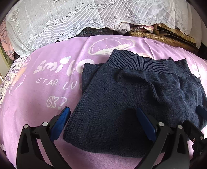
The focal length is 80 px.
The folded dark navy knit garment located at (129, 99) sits 0.12 metres from the camera.
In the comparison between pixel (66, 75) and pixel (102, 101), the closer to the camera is pixel (102, 101).
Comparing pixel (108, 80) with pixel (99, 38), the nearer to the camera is pixel (108, 80).
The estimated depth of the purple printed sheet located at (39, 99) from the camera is 0.15 metres.
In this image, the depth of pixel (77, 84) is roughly 0.17 metres.
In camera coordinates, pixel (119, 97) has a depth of 0.13 metres.
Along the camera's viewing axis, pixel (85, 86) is 0.15 metres out.
